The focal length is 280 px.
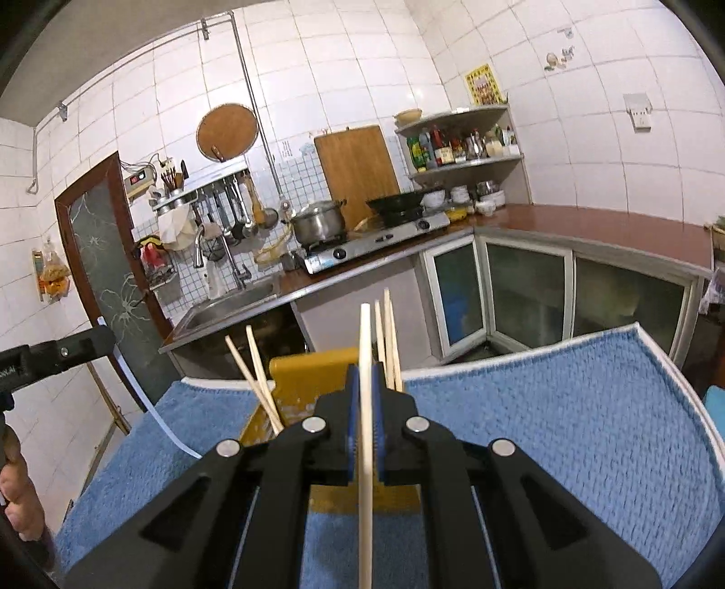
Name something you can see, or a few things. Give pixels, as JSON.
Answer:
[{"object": "pale matt chopstick", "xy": [364, 407]}]

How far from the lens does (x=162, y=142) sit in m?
1.133

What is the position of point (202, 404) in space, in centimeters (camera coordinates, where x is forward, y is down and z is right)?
(49.9, 23.1, -34.8)

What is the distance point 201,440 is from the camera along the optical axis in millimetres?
394

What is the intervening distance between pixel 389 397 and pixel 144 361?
2044mm

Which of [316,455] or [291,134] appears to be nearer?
[316,455]

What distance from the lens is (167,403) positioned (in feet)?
1.679

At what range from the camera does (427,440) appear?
0.072 metres

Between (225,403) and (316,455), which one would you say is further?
(225,403)

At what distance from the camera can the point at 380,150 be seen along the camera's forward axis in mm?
1575

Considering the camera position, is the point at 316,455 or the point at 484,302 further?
the point at 484,302

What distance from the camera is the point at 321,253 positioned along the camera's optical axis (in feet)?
3.743

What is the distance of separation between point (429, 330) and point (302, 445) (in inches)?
54.82

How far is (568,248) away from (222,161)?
1.714 m

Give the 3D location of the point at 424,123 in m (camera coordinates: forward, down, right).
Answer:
(1.414, -1.053, 0.367)

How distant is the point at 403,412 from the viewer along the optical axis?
0.090 meters

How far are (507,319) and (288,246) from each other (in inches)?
49.77

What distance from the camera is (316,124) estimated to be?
56.19 inches
